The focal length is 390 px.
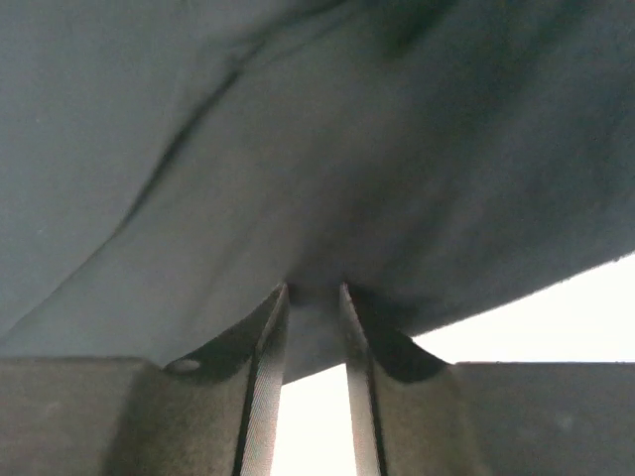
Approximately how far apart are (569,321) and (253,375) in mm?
109

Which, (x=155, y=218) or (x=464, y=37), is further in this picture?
(x=155, y=218)

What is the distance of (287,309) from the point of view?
137 millimetres

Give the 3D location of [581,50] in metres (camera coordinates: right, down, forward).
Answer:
(0.063, -0.046, 0.092)

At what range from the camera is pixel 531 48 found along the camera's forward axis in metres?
0.095

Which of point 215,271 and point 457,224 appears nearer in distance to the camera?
point 457,224

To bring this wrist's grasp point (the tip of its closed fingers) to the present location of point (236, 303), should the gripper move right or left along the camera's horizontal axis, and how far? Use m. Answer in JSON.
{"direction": "left", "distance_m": 0.033}

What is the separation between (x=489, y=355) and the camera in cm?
14.3

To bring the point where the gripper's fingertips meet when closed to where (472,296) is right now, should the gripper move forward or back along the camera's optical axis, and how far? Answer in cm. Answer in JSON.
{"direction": "back", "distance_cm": 2.0}

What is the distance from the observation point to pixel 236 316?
0.560ft

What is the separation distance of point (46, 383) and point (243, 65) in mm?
112

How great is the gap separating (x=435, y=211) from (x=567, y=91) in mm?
46

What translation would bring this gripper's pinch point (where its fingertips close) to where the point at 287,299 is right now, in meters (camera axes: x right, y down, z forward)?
(-0.009, 0.001, -0.011)

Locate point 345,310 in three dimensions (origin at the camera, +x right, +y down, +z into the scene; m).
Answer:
(0.009, 0.022, 0.125)

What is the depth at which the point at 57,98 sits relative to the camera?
0.151m

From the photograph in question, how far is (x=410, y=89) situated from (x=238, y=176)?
65mm

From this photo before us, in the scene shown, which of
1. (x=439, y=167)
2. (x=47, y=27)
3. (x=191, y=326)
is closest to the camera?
(x=439, y=167)

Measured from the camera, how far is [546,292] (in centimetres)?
12.5

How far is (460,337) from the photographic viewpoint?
0.143m

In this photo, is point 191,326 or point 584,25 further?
point 191,326

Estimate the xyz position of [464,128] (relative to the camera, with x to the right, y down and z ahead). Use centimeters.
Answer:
(4.1, -3.2, 10.9)

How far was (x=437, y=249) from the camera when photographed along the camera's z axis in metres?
0.125

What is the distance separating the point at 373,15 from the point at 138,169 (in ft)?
0.341

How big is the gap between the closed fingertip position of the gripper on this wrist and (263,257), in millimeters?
24

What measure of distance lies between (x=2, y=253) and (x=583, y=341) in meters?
0.269

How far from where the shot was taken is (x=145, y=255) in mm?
174

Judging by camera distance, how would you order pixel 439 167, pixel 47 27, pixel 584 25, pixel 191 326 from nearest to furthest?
1. pixel 584 25
2. pixel 439 167
3. pixel 47 27
4. pixel 191 326
